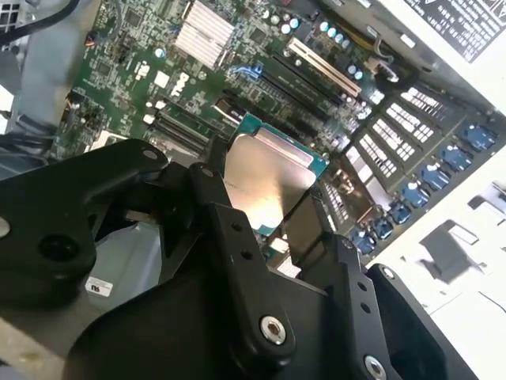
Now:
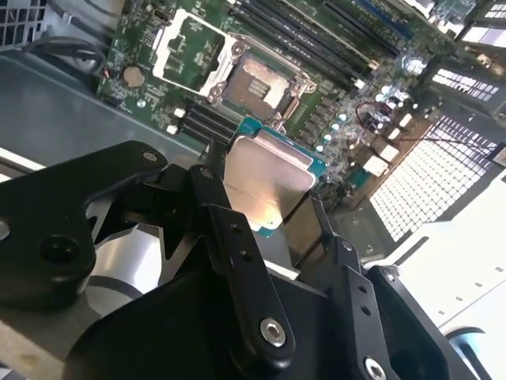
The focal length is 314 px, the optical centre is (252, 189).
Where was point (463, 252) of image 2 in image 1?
hidden
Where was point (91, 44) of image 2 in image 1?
[37, 135]
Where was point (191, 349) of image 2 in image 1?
on the gripper
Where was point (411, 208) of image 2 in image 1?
hidden
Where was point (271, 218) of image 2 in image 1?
moved
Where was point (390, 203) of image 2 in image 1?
hidden
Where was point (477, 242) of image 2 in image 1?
hidden
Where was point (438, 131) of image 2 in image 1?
hidden
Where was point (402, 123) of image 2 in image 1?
hidden
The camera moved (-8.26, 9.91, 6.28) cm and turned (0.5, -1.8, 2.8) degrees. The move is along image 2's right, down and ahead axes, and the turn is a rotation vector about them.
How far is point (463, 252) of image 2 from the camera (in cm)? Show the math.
In image 1: hidden, so can't triangulate
Estimated depth ≈ 47.6 cm
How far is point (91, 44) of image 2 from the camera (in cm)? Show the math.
In image 1: (37, 135)
Lens distortion: small
Corrected for the turn = (37, 135) rotated by (-0.5, 1.8, -2.8) degrees = (49, 149)
Parallax in y = 149 - 44 = 105 px
Pixels from centre = 149 - 189 = -40 px
Depth = (focal length × move down - pixels from centre × move ahead) / parallax = (314 × 9.91 - (-40) × 6.28) / 105 = (3111.74 - (-251.2)) / 105 = 3362.94 / 105 = 32.0 cm
